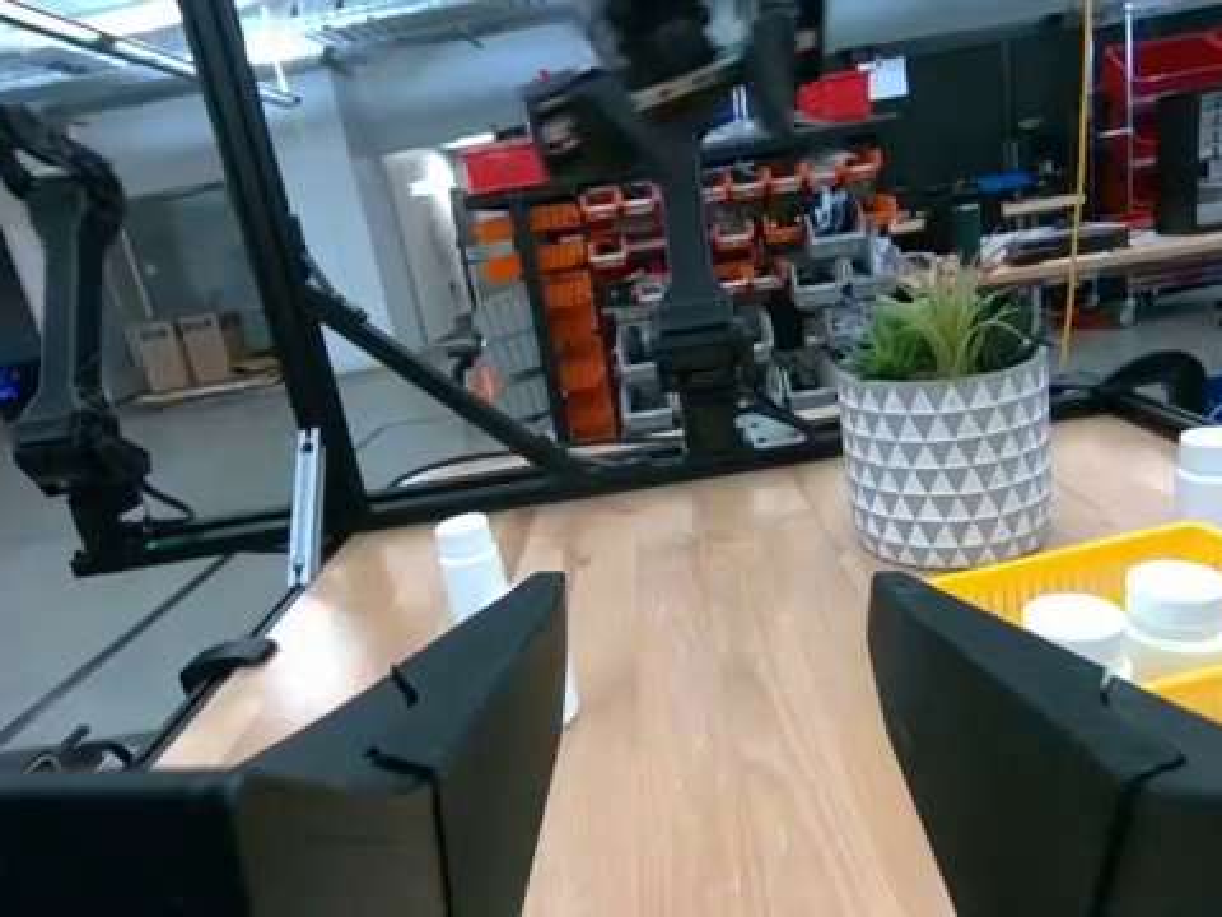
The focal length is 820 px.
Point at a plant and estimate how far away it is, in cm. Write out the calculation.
Position in the image: (945, 332)
Edge pixels: (871, 322), (1029, 313)
Apparent size = √((1029 - 871)² + (322 - 313)²) = 158 px
Physical size ≈ 9.6 cm
Depth = focal length · physical size / apparent size = 820 · 9.6 / 158 = 49.8 cm
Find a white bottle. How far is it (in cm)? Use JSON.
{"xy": [1218, 475], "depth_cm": 47.6}
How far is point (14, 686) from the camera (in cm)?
245.1
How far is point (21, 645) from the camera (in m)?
2.736
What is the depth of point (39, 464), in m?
0.741
